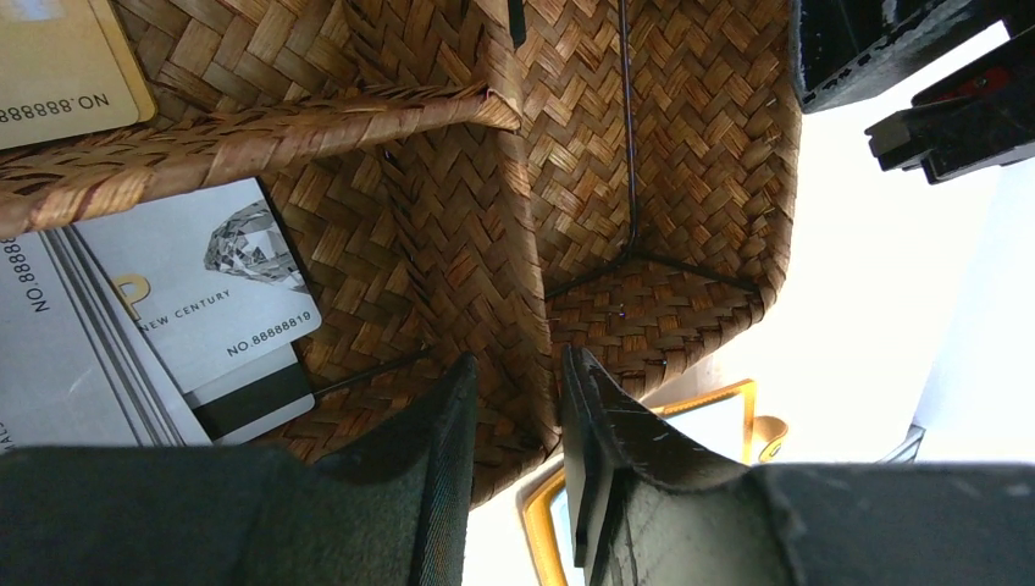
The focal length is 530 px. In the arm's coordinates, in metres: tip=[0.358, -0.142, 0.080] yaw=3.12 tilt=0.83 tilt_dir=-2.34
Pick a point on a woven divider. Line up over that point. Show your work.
Woven divider: pixel (488, 281)
Going straight down, the gripper lands at: (526, 361)
Gap right in the picture: about -0.008 m
Gap up in the picture: about 0.023 m
Picture right, in the arm's axes = (cos(yaw), sin(yaw)) = (cos(3.12), sin(3.12)) = (-1.000, 0.022)
Picture up, in the arm's axes = (-sin(yaw), cos(yaw)) = (-0.022, -1.000)
Move = gap right * picture right + gap up * picture up = -0.008 * (-1.000, 0.022) + 0.023 * (-0.022, -1.000) = (0.007, -0.023) m
Goal = tip + move = (0.358, -0.142) + (0.007, -0.023) = (0.365, -0.165) m
Distance to move = sqrt(0.007^2 + (-0.023)^2) = 0.024 m
Lined up to begin with (within 0.02 m)? 0.024 >= 0.02, so no
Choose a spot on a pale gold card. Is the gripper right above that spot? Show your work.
Pale gold card: pixel (54, 67)
Going straight down, the gripper lands at: (526, 361)
Gap right in the picture: about -0.092 m
Gap up in the picture: about 0.075 m
Picture right, in the arm's axes = (cos(yaw), sin(yaw)) = (cos(3.12), sin(3.12)) = (-1.000, 0.022)
Picture up, in the arm's axes = (-sin(yaw), cos(yaw)) = (-0.022, -1.000)
Move = gap right * picture right + gap up * picture up = -0.092 * (-1.000, 0.022) + 0.075 * (-0.022, -1.000) = (0.090, -0.077) m
Goal = tip + move = (0.358, -0.142) + (0.090, -0.077) = (0.448, -0.219) m
Distance to move = sqrt(0.090^2 + (-0.077)^2) = 0.118 m
Lined up (within 0.02 m)? 0.118 >= 0.02, so no
